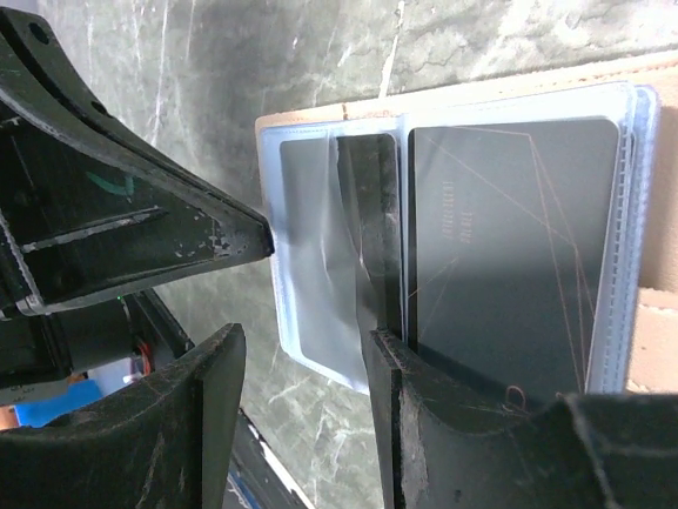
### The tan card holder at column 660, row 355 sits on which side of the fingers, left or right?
right

